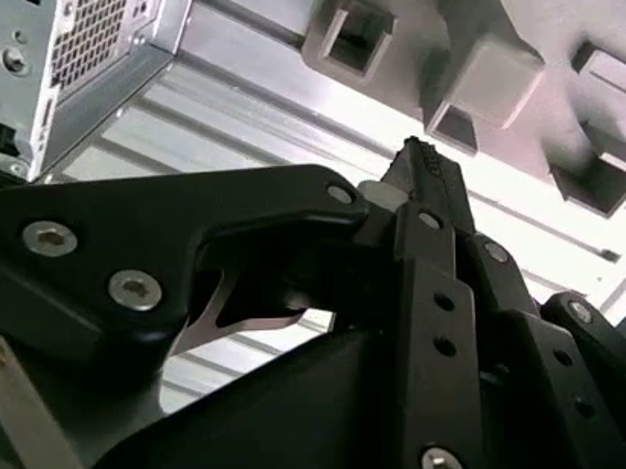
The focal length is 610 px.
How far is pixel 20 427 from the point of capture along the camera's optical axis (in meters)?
0.08

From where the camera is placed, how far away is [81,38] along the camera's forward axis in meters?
0.26

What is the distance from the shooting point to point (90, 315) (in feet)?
0.24

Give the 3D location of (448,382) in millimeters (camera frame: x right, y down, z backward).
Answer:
(18, 20, -79)

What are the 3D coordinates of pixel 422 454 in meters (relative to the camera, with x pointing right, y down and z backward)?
(0.012, 0.025, -0.067)

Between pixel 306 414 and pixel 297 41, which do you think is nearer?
pixel 306 414

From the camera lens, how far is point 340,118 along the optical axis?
0.37 m

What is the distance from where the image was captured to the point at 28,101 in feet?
0.67

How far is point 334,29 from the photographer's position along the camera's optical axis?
300 millimetres

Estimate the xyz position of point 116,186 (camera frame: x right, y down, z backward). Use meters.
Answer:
(-0.029, -0.007, -0.094)

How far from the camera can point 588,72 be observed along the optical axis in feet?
1.04

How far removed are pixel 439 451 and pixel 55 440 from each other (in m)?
0.04

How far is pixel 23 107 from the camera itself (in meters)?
0.21

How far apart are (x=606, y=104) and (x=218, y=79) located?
0.23m

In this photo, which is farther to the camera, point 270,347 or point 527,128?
point 270,347

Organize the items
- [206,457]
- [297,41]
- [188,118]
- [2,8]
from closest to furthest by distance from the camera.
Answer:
1. [206,457]
2. [2,8]
3. [297,41]
4. [188,118]

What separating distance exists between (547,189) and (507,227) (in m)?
0.04

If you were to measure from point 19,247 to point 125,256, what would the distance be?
1.2 cm

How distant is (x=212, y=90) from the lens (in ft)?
1.24

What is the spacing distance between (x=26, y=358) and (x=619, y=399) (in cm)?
9.3

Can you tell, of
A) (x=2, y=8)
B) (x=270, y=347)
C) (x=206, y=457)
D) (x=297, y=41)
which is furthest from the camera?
(x=270, y=347)

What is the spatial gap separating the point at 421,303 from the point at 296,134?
0.996ft

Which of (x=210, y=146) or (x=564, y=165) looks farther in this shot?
(x=210, y=146)
